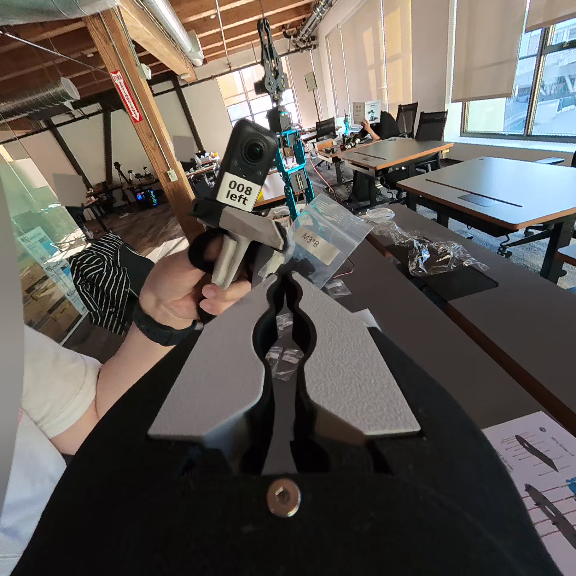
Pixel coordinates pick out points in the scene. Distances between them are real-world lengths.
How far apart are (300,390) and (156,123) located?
4.002 meters

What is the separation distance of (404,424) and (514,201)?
1.993 meters

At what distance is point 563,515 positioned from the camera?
0.223 m

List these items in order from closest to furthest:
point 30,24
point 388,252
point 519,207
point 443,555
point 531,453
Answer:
point 443,555
point 531,453
point 388,252
point 519,207
point 30,24

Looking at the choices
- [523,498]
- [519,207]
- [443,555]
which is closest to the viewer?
[443,555]

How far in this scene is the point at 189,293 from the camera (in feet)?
0.909

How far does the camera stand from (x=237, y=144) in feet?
0.894

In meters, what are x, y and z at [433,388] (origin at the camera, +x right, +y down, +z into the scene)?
(0.038, 0.027, 0.074)

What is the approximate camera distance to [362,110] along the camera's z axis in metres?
4.082

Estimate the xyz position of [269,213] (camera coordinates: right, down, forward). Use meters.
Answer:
(-0.168, -0.664, 2.568)

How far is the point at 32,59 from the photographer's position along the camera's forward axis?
16.664 ft

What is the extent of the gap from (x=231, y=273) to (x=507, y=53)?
16.207ft

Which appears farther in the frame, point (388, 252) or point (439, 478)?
point (388, 252)

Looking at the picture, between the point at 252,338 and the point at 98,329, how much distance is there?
11.688 feet

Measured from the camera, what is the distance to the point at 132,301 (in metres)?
1.944

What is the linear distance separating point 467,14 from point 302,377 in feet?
18.288

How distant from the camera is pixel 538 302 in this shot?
0.434 metres

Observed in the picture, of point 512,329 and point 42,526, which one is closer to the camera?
point 42,526

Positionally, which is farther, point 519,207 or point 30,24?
point 30,24

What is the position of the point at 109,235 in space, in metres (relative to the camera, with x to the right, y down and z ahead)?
(-1.300, -0.379, 2.084)

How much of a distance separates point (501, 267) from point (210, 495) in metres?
0.633

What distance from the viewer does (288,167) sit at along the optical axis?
599 millimetres

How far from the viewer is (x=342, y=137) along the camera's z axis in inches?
166.87
